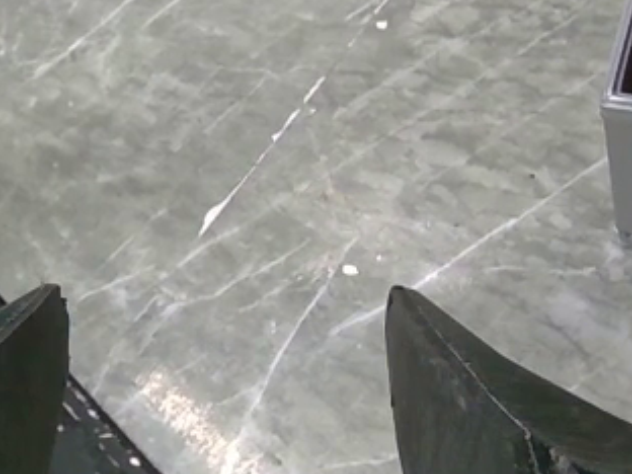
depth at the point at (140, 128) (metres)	0.48
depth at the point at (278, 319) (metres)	0.39
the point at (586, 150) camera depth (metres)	0.37
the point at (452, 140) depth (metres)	0.40
